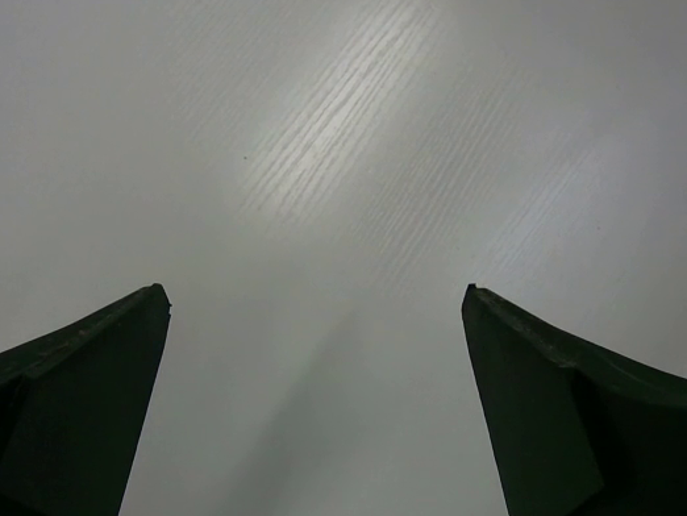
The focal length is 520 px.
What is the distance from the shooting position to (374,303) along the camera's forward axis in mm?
312

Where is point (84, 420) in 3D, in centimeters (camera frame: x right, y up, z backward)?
(-5.2, -3.2, -10.3)

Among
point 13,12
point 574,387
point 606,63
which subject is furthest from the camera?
point 606,63

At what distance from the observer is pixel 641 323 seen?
339 millimetres

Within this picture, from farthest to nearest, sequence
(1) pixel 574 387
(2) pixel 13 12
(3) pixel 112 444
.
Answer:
(2) pixel 13 12 → (3) pixel 112 444 → (1) pixel 574 387

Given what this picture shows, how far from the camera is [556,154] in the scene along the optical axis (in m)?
0.33

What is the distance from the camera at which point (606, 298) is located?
335 mm

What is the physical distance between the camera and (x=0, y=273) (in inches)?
11.01

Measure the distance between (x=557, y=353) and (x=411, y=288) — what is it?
220mm

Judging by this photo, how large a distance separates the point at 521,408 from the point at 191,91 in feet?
0.84

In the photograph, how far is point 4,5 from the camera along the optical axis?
10.86 inches

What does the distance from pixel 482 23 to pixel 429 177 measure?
0.10 metres

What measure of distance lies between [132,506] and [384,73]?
292 mm

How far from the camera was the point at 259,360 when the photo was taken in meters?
0.30

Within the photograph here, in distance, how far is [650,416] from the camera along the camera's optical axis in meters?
0.07

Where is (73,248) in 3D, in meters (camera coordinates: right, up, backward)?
(-0.152, 0.006, -0.285)

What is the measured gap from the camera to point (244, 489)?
30.3 cm

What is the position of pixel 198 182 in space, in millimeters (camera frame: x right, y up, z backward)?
(-84, 44, -295)

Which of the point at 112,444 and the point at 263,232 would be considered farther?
the point at 263,232

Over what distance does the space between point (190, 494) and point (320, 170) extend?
20.2cm

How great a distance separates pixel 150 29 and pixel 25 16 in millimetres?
68

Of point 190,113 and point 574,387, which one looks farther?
point 190,113
